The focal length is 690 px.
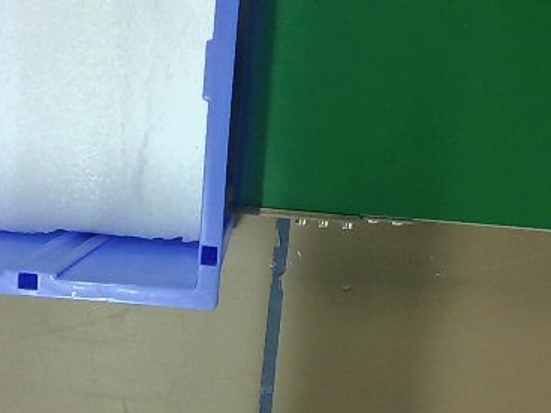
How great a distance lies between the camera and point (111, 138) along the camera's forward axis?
18.00 inches

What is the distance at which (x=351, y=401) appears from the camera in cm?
51.6

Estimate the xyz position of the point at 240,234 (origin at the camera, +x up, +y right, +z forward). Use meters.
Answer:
(-0.020, -0.026, 0.503)

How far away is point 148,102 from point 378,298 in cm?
21.5

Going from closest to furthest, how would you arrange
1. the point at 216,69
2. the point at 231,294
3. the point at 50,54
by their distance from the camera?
1. the point at 216,69
2. the point at 50,54
3. the point at 231,294

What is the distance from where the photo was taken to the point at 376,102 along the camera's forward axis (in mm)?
421

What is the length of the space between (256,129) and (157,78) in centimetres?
8.2

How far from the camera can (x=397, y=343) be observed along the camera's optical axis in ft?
1.681

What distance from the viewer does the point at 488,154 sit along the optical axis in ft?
1.395

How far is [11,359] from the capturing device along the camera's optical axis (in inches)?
20.06

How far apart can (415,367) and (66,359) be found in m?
0.260

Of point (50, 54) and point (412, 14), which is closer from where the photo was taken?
point (412, 14)

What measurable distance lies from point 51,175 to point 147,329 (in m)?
0.134

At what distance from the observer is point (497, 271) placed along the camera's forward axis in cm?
50.8

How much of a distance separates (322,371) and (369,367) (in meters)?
0.035

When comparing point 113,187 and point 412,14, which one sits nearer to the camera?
point 412,14

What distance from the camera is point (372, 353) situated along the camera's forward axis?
1.683 ft

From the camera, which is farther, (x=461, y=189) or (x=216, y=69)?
(x=461, y=189)

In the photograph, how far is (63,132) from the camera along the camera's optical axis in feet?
1.496

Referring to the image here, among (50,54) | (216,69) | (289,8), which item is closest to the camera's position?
(216,69)

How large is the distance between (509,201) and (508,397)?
17.4cm

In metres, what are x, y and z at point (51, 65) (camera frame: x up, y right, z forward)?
(0.092, -0.146, 0.452)

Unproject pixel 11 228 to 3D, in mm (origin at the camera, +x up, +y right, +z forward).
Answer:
(-15, -178, 462)
